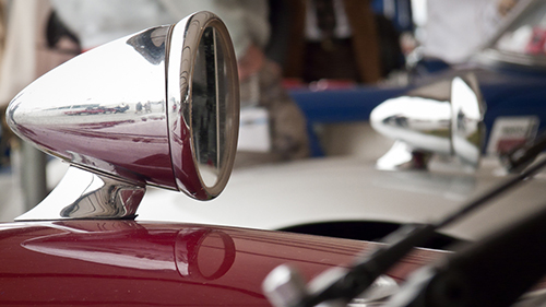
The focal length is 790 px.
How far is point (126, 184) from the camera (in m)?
0.486
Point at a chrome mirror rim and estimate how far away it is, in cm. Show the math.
Position in the image: (186, 102)
Edge pixels: (194, 14), (201, 198)
Span in the image = sqrt((201 - 194)^2 + (198 - 14)^2) = 184 px
True span ≈ 10.0 cm
Depth = focal length * true span / span in the image = 790 * 10.0 / 184 = 42.9 cm
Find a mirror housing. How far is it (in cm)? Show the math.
Position in the image: (140, 113)
Edge pixels: (24, 139), (238, 86)
Span in the image = sqrt((238 - 24)^2 + (139 - 86)^2) = 220 px
True span ≈ 12.5 cm
Depth = focal length * true span / span in the image = 790 * 12.5 / 220 = 44.9 cm
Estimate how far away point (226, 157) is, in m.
0.501
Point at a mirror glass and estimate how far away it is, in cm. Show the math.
Position in the image: (211, 106)
Edge pixels: (209, 186), (211, 26)
Span in the image = sqrt((211 - 209)^2 + (186 - 26)^2) = 160 px
True span ≈ 10.1 cm
Depth = focal length * true span / span in the image = 790 * 10.1 / 160 = 49.9 cm
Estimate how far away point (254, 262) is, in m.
0.412
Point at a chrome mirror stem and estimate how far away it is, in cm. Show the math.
Position in the image: (87, 198)
Edge pixels: (15, 219), (144, 191)
Span in the image = sqrt((144 - 15)^2 + (219 - 191)^2) = 132 px
True span ≈ 8.0 cm
Depth = focal length * true span / span in the image = 790 * 8.0 / 132 = 47.9 cm
